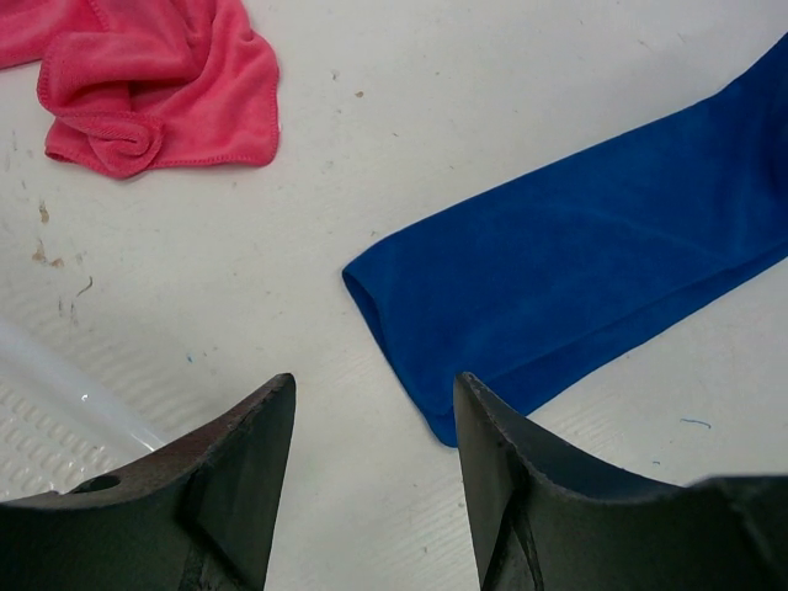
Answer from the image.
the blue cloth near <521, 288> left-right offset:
Right by 0.099 meters.
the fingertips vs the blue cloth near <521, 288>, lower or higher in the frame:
Lower.
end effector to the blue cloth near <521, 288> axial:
0.164 meters.
